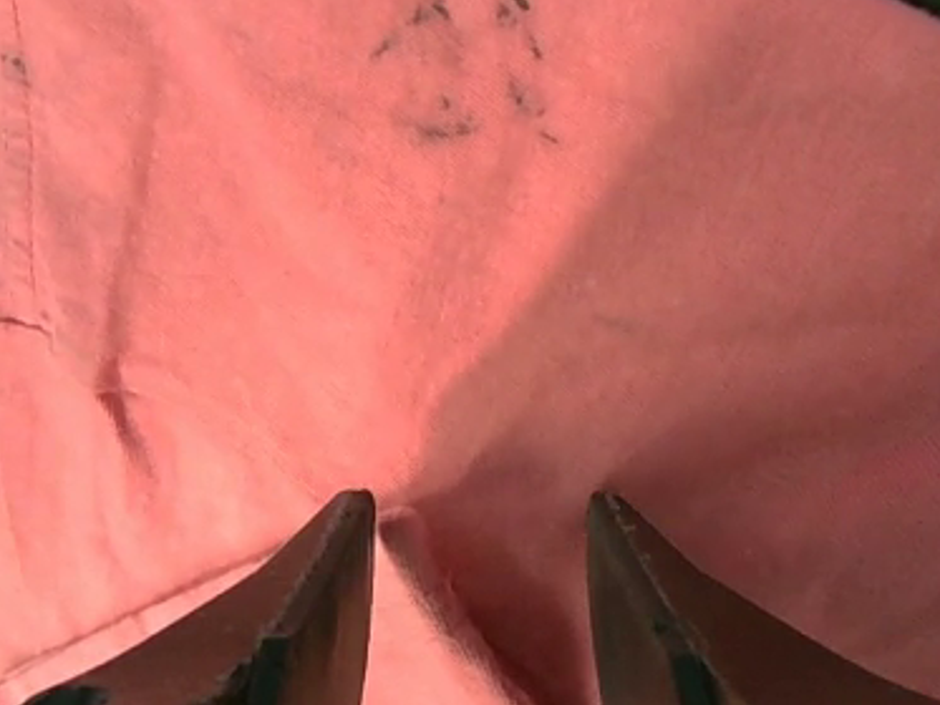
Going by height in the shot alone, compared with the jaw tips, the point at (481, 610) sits lower.
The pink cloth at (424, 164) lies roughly 5.2 cm from the fingertips.
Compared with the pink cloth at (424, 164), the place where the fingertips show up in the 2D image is lower.
